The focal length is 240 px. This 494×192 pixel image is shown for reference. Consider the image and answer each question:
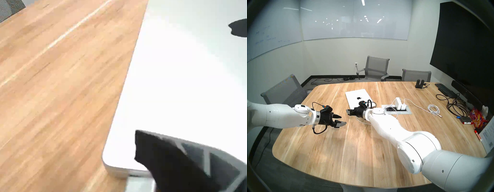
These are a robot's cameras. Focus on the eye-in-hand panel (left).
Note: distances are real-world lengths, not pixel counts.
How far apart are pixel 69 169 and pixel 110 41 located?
0.188 meters

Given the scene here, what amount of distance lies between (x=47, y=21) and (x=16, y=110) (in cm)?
27.1

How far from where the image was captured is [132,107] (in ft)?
0.599

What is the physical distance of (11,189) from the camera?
16.3 cm

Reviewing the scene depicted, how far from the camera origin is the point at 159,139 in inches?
3.74

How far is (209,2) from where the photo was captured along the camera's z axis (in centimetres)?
29.0

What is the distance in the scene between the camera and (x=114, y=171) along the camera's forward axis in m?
0.151

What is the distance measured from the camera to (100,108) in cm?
21.5

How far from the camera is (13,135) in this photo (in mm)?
208

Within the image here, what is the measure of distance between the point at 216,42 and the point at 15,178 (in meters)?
0.206

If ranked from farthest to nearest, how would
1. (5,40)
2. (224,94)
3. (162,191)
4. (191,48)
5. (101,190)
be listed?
(5,40) > (191,48) > (224,94) > (101,190) > (162,191)

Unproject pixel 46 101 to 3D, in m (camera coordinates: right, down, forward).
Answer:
(-0.078, 0.007, 0.238)

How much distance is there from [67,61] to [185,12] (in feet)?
0.508

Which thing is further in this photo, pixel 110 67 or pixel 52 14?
pixel 52 14

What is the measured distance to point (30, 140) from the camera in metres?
0.199

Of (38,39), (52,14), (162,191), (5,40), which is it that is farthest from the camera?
(52,14)

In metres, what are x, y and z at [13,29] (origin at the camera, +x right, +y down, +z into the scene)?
(-0.236, -0.148, 0.472)

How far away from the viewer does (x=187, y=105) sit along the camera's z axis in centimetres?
17.4

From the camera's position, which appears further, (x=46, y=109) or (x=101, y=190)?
(x=46, y=109)

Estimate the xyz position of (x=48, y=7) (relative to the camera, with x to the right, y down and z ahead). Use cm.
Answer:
(-17.4, -21.4, 52.9)

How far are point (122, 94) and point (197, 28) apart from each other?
0.116 m

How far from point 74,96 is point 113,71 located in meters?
0.050

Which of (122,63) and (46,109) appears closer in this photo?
(46,109)
